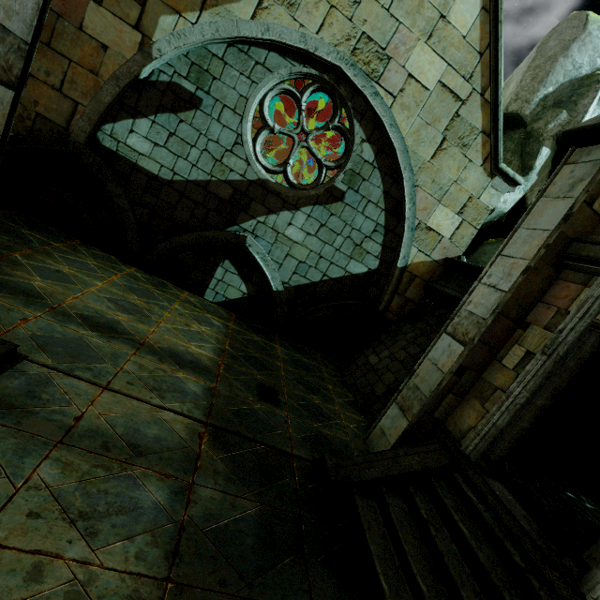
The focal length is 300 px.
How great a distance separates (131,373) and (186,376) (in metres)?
0.85

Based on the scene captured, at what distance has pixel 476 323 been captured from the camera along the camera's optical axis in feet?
16.5

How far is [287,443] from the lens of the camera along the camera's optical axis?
4816 millimetres

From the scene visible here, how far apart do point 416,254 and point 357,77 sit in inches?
191

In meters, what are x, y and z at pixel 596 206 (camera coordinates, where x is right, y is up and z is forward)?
(4.39, 1.38, 4.44)

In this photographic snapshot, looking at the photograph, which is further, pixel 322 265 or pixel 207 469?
pixel 322 265

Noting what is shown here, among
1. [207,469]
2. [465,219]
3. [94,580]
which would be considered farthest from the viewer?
[465,219]

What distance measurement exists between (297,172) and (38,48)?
19.6 m

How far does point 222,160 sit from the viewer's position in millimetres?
7582

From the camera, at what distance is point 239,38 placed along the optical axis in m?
6.83

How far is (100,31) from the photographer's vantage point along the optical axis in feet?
21.3

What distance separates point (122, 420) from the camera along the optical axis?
3.62 metres

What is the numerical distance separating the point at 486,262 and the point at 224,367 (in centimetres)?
1314

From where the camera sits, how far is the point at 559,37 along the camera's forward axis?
40.3ft

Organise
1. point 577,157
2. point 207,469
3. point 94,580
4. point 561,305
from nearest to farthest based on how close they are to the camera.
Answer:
point 94,580
point 207,469
point 561,305
point 577,157

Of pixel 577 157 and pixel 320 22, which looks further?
pixel 320 22

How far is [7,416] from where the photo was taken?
2.99 meters

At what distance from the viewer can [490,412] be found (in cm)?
454

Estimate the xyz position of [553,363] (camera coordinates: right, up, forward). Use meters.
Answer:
(3.50, -0.87, 4.14)

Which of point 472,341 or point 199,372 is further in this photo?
point 199,372

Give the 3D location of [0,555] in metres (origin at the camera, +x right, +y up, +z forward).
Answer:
(-2.13, -1.82, 2.14)

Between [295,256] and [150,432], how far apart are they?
5.90 metres

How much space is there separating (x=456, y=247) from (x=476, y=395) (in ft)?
17.6
